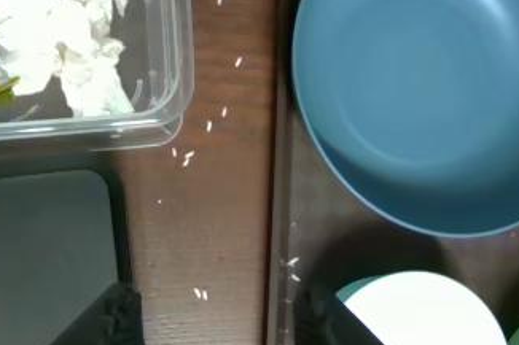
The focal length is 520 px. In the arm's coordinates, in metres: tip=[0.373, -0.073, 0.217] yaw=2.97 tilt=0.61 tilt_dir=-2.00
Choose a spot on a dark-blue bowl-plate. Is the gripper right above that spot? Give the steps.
Dark-blue bowl-plate: at (451, 65)
Spot straight below the gripper: (147, 230)
Offset right in the picture ≈ 0.201 m
Offset up in the picture ≈ 0.111 m
Picture right, in the arm's axes = (cos(yaw), sin(yaw)) = (cos(2.97), sin(2.97)) = (-0.985, 0.171)
Picture up, in the arm's axes = (-sin(yaw), cos(yaw)) = (-0.171, -0.985)
Move = offset right * picture right + offset up * picture up = 0.201 * (-0.985, 0.171) + 0.111 * (-0.171, -0.985) = (-0.217, -0.075) m
Goal = tip + move = (0.373, -0.073) + (-0.217, -0.075) = (0.156, -0.148) m
Length of the move = sqrt((-0.217)^2 + (-0.075)^2) = 0.230 m
Lined up (within 0.02 m)? 0.230 >= 0.02, so no
